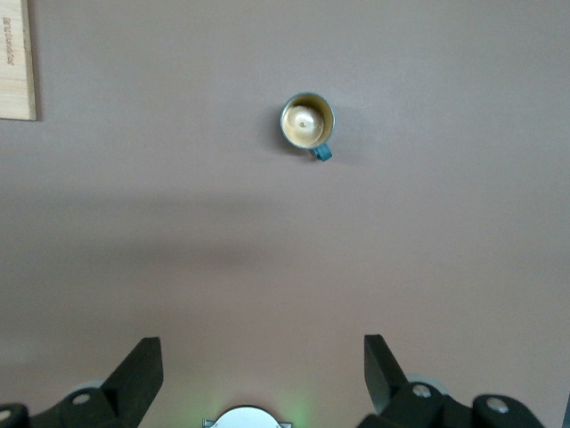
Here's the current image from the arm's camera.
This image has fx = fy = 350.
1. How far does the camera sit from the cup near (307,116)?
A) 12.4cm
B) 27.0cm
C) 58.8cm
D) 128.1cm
C)
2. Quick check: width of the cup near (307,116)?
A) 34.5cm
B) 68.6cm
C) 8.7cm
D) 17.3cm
C)
